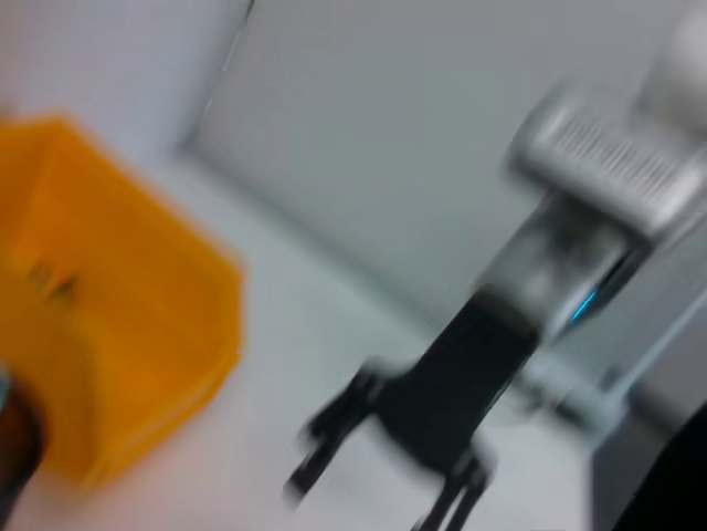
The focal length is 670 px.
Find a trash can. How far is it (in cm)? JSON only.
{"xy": [99, 300], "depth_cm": 51.7}
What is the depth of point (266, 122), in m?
0.796
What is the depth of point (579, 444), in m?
0.693
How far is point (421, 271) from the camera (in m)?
0.810
